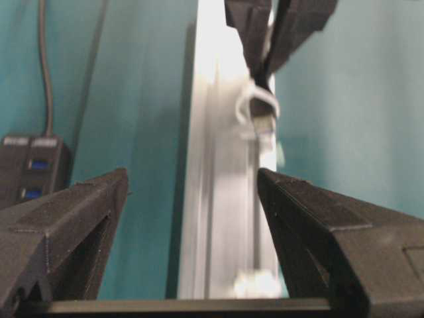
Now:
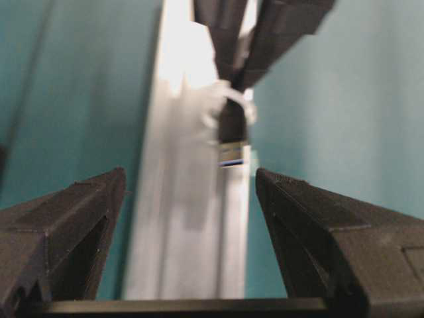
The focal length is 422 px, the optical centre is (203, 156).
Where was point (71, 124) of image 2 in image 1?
[125, 125]
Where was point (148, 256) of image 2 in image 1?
[195, 228]
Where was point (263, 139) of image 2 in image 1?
[288, 132]
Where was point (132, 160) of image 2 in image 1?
[178, 153]
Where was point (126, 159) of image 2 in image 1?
[173, 152]
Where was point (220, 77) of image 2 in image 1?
[251, 78]
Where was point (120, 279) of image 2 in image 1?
[172, 249]
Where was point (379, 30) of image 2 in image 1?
[387, 35]
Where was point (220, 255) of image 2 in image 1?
[255, 226]
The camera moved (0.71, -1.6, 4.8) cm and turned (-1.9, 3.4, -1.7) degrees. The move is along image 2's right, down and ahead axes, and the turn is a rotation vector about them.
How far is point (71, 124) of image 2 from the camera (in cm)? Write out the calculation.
Match in image 1: (125, 125)
Lens distortion: small
Corrected for the turn = (125, 125) rotated by (1.9, -3.4, 1.7) degrees = (100, 108)
Parallax in x = 100 - 71 = 29 px
Pixels from centre = 100 - 203 = -103 px
Depth = (focal length · move right - pixels from centre · move ahead) / parallax = (422 · 0.71 - (-103) · 4.8) / 29 = (299.62 - (-494.4)) / 29 = 794.02 / 29 = 27.4 cm
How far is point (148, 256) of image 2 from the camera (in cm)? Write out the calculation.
Match in image 1: (195, 228)
Lens distortion: small
Corrected for the turn = (195, 228) rotated by (1.9, -3.4, 1.7) degrees = (168, 213)
Parallax in y = 213 - 256 = -43 px
Pixels from centre = 213 - 156 = 57 px
Depth = (focal length · move down - pixels from centre · move ahead) / parallax = (422 · (-1.6) - 57 · 4.8) / (-43) = (-675.2 - 273.6) / (-43) = -948.8 / (-43) = 22.1 cm
